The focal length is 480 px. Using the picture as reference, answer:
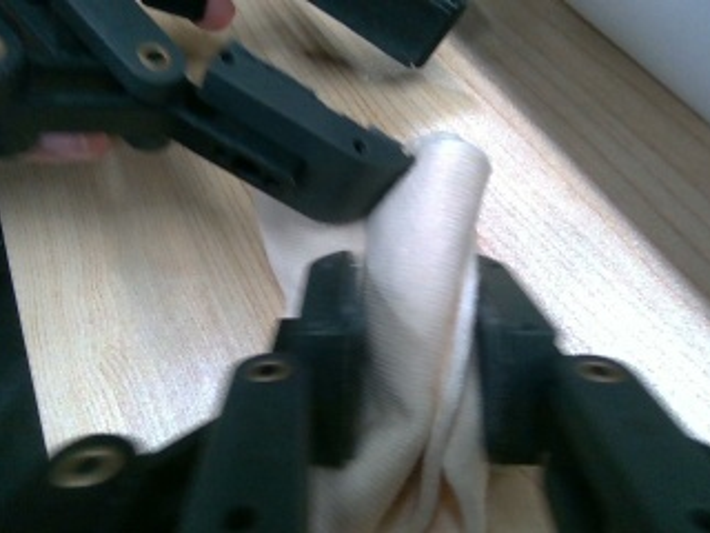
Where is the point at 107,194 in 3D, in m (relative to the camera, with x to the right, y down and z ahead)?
(-0.085, -0.025, 0.165)

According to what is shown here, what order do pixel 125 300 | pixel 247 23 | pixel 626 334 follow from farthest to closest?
pixel 247 23
pixel 125 300
pixel 626 334

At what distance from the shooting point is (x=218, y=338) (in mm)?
133

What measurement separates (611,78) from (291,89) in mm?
98

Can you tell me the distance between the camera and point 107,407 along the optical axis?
0.135 metres

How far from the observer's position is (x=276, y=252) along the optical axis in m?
0.120

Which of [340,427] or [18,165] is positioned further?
[18,165]

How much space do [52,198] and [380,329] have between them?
14.9 cm

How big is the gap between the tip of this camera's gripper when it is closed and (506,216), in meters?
0.036

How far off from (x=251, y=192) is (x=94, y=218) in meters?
0.059

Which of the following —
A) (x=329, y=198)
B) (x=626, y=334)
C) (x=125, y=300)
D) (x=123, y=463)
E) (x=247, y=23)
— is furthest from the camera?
(x=247, y=23)

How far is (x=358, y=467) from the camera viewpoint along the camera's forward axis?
0.254ft

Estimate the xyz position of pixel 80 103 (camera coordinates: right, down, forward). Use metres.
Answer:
(-0.037, -0.022, 0.065)

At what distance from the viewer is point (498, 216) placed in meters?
0.123

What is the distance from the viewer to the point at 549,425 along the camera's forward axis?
0.069m

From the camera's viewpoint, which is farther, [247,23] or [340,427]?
[247,23]

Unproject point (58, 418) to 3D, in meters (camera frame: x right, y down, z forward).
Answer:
(-0.084, 0.043, 0.138)

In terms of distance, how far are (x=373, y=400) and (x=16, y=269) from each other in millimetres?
146

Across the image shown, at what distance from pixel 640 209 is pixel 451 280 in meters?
0.061

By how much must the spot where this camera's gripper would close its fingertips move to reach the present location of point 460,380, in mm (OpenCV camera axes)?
(7, 13, -32)

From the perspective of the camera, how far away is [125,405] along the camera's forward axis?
0.438 ft

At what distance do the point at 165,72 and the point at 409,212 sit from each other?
44 millimetres

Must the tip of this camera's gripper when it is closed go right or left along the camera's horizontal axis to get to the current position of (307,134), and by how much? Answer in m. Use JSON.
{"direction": "left", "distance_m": 0.017}

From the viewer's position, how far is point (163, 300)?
0.143m

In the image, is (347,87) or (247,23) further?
(247,23)

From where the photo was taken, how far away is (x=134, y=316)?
5.65 inches

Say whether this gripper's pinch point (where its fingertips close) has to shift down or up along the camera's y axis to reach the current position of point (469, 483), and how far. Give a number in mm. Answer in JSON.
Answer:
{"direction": "down", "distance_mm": 29}
